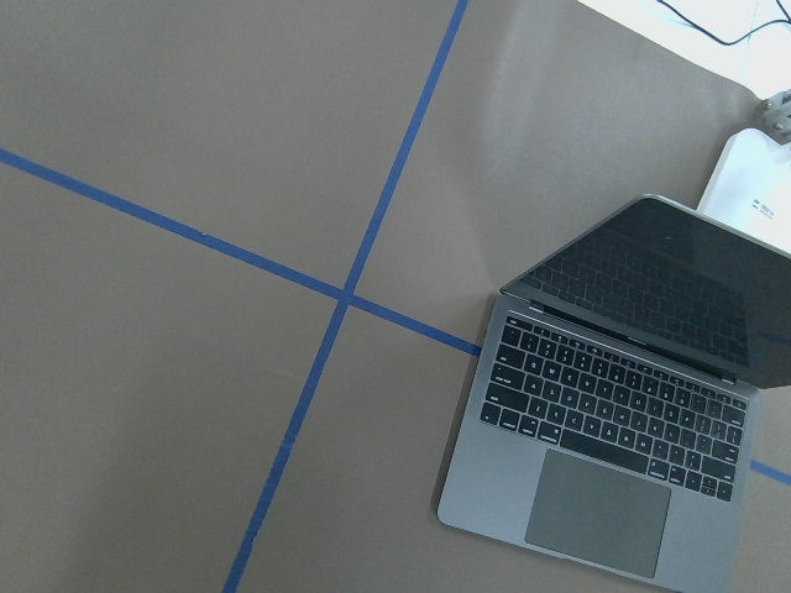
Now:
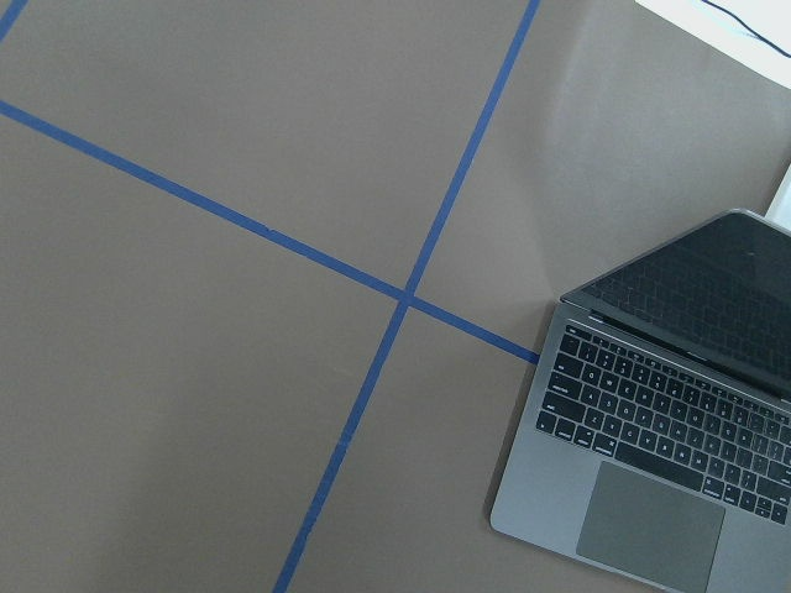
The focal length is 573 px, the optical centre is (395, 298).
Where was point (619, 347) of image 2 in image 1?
[561, 336]
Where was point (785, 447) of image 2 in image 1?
[728, 426]
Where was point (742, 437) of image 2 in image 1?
[685, 419]
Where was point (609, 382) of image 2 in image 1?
[552, 371]
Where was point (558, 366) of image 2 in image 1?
[500, 357]
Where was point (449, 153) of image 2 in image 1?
[384, 151]
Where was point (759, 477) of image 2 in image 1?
[703, 456]
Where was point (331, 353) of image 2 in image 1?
[271, 356]
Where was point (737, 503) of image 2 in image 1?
[682, 483]
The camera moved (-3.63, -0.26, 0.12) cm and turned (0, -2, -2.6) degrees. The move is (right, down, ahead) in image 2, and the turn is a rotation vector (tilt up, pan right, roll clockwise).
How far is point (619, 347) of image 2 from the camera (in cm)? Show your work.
Match in image 1: (561, 336)
Lens distortion: small
With the camera's turn undone = (561, 336) rotated by (0, 2, 2.6) degrees = (581, 344)
Parallax in x = 581 - 619 = -38 px
Pixels from centre = 581 - 395 = 186 px
Depth = (focal length * move right - pixels from centre * move ahead) / parallax = (573 * (-3.63) - 186 * 0.12) / (-38) = (-2079.99 - 22.32) / (-38) = -2102.31 / (-38) = 55.3 cm
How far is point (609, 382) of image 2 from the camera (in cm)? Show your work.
Match in image 1: (552, 371)
Lens distortion: small
With the camera's turn undone = (552, 371) rotated by (0, 2, 2.6) degrees = (570, 379)
Parallax in x = 570 - 609 = -39 px
Pixels from centre = 570 - 395 = 175 px
Depth = (focal length * move right - pixels from centre * move ahead) / parallax = (573 * (-3.63) - 175 * 0.12) / (-39) = (-2079.99 - 21) / (-39) = -2100.99 / (-39) = 53.9 cm
